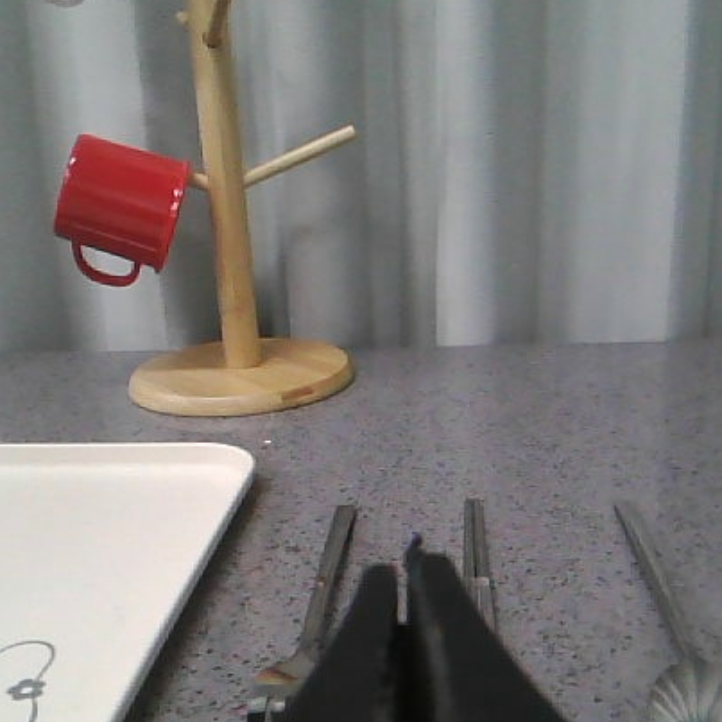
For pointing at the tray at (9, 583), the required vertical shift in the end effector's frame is down.
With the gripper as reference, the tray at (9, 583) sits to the left.
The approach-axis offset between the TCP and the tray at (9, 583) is 21 cm.
